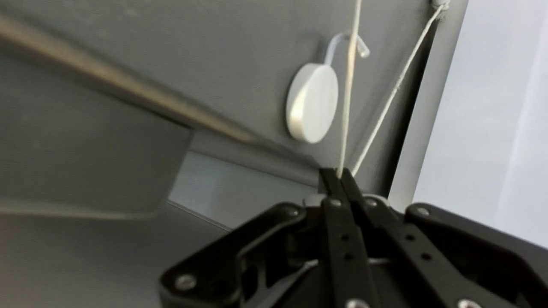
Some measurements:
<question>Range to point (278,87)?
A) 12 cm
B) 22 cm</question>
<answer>A) 12 cm</answer>
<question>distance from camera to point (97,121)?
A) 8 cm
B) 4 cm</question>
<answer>A) 8 cm</answer>
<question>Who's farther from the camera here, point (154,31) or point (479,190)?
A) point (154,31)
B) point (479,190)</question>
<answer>B) point (479,190)</answer>
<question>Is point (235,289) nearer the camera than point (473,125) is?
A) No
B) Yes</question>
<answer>B) Yes</answer>
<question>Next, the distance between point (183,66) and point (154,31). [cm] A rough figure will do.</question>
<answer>1 cm</answer>
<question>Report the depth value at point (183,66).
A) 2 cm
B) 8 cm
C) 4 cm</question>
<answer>B) 8 cm</answer>
